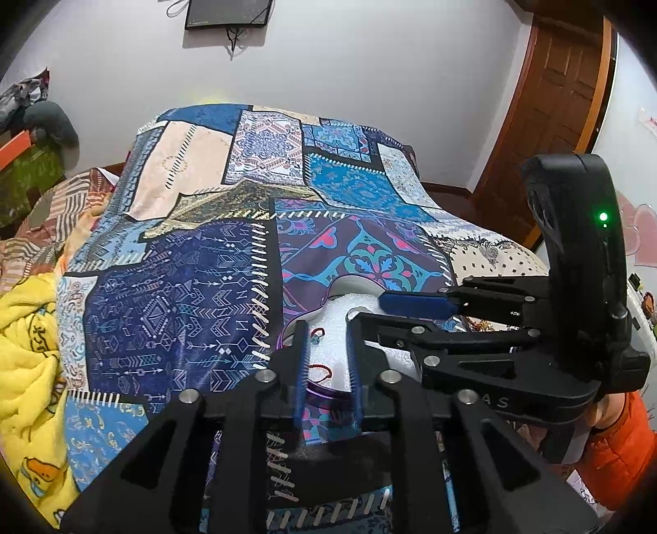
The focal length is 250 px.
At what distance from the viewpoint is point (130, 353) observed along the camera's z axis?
146 mm

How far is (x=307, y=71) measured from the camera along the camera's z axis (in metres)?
1.049

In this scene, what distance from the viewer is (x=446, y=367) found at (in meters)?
0.087

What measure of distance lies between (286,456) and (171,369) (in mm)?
97

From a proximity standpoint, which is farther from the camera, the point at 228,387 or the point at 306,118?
the point at 306,118

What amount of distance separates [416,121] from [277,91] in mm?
937

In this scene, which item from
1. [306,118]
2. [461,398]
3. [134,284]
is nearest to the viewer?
[461,398]

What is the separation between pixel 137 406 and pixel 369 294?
215 mm

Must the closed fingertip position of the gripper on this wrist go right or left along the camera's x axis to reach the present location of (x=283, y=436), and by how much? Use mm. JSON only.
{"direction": "left", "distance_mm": 28}

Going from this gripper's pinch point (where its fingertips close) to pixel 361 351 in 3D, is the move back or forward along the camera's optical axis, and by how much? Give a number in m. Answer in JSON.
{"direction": "back", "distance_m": 0.032}

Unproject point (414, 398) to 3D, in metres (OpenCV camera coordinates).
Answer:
(0.026, 0.041, 0.067)

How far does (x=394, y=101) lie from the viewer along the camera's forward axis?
1.306 metres

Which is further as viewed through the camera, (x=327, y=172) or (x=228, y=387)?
(x=327, y=172)

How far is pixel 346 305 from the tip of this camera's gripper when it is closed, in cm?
6.0

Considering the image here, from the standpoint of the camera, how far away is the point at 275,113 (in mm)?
613

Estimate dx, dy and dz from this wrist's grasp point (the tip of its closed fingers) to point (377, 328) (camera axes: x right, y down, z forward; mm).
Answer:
(28, 3, 12)

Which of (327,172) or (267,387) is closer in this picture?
(267,387)

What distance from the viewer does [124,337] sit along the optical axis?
151 millimetres

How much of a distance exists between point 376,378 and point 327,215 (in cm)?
22.8

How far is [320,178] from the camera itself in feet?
1.752

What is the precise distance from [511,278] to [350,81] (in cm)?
144.6

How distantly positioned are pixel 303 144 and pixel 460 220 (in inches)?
16.31

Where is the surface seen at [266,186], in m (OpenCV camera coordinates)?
(-0.101, -0.125, 0.384)

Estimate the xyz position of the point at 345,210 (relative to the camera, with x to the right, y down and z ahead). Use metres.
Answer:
(0.020, -0.069, 0.316)

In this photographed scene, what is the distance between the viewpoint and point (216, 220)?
24.8cm

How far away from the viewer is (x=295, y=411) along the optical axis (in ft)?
0.216

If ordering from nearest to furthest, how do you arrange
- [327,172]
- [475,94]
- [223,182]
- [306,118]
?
[223,182] → [327,172] → [306,118] → [475,94]
